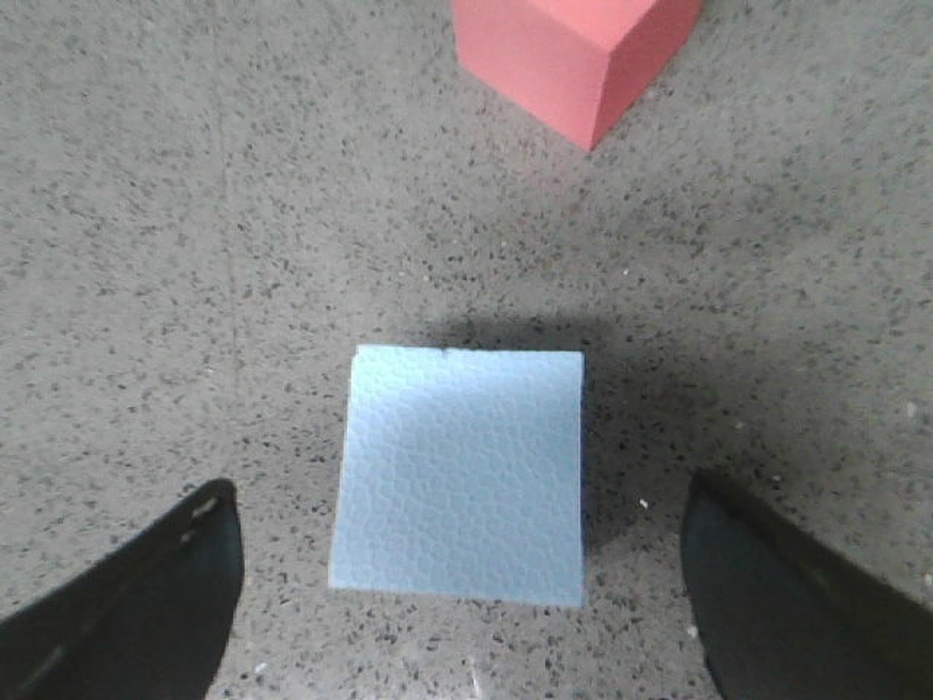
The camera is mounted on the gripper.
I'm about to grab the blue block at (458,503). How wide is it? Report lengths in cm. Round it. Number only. 6
